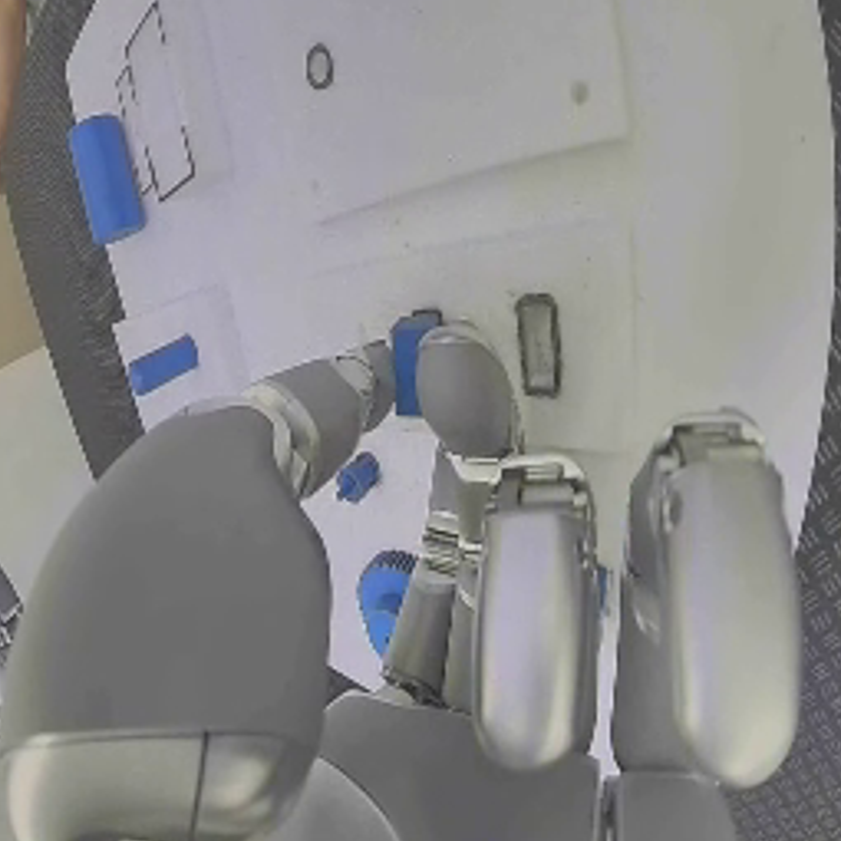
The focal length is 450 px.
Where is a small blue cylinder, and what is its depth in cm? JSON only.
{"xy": [100, 153], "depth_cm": 20.5}
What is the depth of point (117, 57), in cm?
20.1
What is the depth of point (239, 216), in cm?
18.4
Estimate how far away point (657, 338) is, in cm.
9.8
